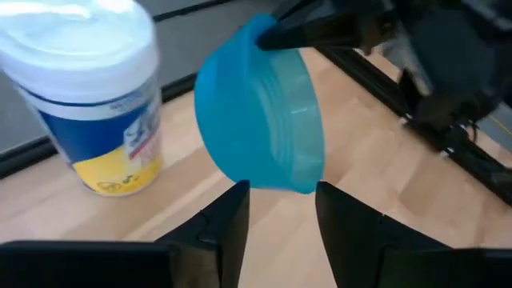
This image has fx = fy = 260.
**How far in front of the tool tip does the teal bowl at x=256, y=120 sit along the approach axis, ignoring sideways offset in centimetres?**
4.3 centimetres

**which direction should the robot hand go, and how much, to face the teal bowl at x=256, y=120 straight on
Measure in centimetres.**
left 1.1 centimetres, then up 2.0 centimetres

